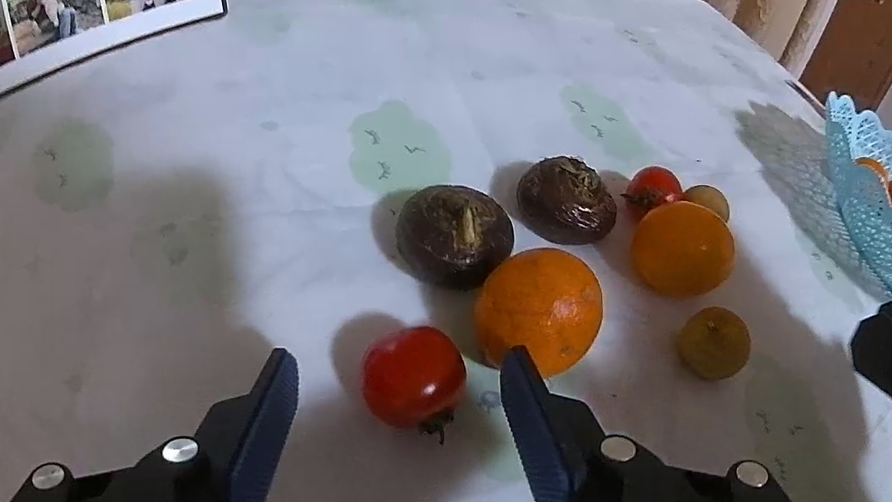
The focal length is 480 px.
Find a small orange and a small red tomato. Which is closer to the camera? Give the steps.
Small orange: pixel (680, 244), depth ≈ 14.9 cm
Small red tomato: pixel (414, 372), depth ≈ 11.6 cm
Comparison: 11.6 < 14.9
Closer to the camera: small red tomato
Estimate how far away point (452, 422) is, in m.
0.130
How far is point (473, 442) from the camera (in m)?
0.126
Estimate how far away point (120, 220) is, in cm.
16.3
